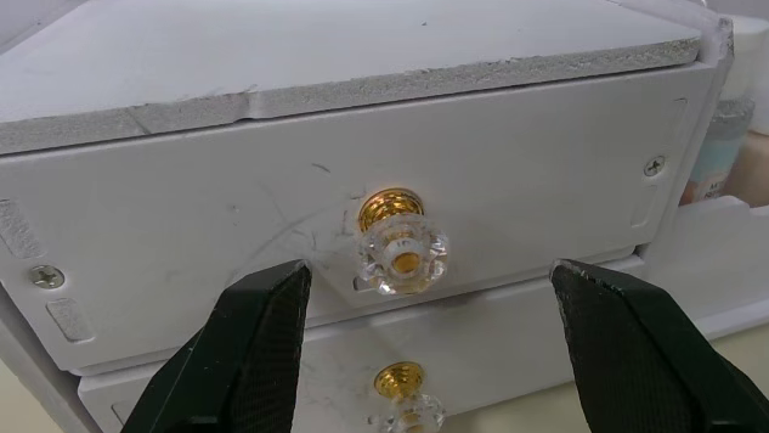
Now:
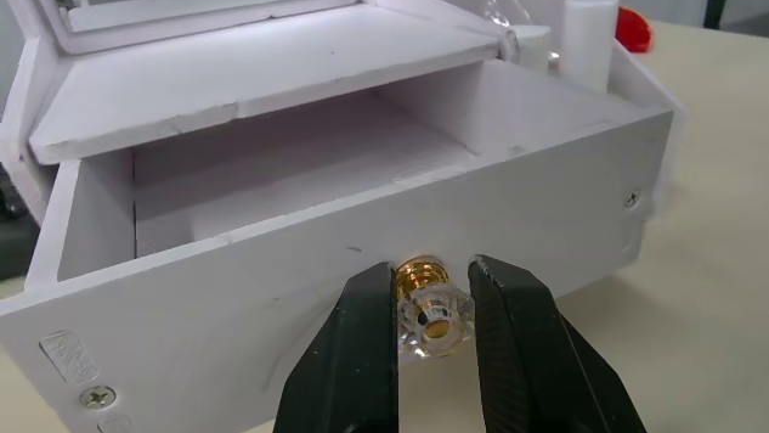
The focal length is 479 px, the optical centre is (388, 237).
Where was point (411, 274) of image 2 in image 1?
moved
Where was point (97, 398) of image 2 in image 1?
moved
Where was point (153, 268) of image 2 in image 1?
moved
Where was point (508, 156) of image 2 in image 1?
moved
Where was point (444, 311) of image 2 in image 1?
moved
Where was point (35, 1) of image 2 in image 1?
out of view
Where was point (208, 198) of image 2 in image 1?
hidden
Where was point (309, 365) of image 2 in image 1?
on the gripper
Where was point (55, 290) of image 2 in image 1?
moved
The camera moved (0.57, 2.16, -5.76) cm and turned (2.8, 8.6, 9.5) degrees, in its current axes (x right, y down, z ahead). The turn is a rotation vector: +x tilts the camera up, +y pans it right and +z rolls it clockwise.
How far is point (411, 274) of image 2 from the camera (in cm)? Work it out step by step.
Match in image 1: it moved, so can't triangulate
Estimated depth ≈ 10.0 cm
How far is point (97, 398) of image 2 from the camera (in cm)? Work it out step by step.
Match in image 1: it moved, so can't triangulate
Estimated depth ≈ 9.0 cm
